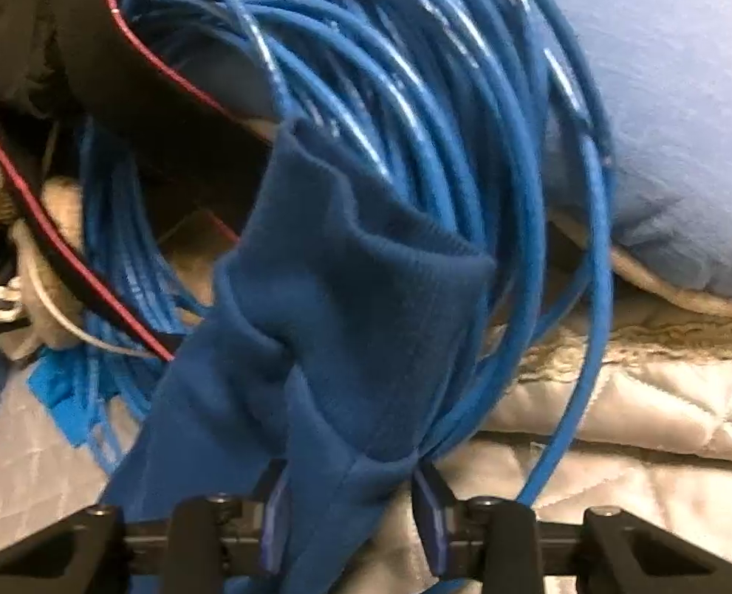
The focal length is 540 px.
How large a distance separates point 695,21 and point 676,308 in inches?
4.69

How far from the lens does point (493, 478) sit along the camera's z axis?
0.220m

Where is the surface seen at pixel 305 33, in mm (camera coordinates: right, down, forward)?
(-21, -97, 188)

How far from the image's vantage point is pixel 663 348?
0.202 meters

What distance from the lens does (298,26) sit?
0.611 ft

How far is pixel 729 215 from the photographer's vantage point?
168 mm

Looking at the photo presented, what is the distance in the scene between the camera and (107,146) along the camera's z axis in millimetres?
302

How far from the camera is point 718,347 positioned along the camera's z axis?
0.192m

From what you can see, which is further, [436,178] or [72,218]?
[72,218]

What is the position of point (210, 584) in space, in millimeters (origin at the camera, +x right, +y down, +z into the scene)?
(-21, 38, 65)

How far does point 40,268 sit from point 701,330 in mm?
386

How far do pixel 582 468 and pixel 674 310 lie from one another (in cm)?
7.6

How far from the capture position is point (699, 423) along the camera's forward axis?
0.180 meters

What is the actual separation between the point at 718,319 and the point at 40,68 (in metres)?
0.395

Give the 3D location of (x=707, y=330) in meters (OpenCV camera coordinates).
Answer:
(0.140, 0.011, 0.197)

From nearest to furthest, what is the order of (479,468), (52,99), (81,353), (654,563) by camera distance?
(654,563)
(479,468)
(52,99)
(81,353)

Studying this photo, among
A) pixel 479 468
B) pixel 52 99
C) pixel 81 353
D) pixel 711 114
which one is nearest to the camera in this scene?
pixel 711 114

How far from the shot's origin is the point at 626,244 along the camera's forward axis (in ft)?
0.623

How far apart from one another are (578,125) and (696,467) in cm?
13.7

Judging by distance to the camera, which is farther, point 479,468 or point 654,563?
point 479,468

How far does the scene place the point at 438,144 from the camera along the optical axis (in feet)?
0.581

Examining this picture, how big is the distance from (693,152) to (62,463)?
0.413 metres

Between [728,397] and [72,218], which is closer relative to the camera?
[728,397]
